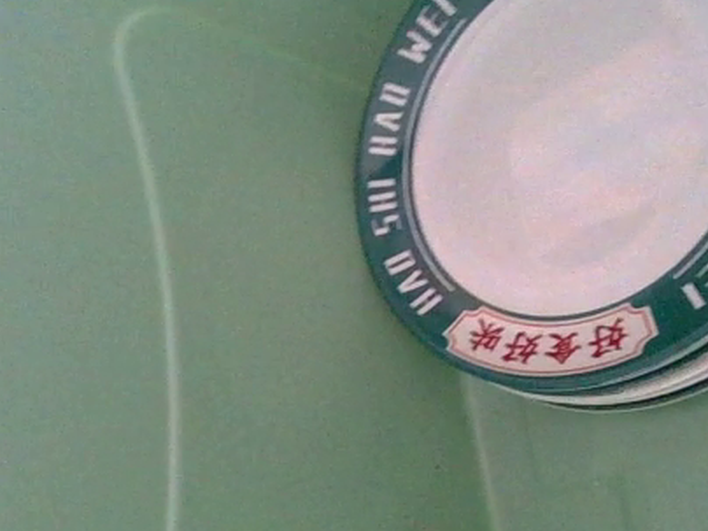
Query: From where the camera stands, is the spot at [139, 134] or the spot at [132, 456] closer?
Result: spot at [132, 456]
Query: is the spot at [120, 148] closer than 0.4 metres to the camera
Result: Yep
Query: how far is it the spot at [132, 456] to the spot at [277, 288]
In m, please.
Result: 0.080
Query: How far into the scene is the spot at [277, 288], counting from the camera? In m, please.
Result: 0.249
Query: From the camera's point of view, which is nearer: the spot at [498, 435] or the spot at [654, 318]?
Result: spot at [654, 318]
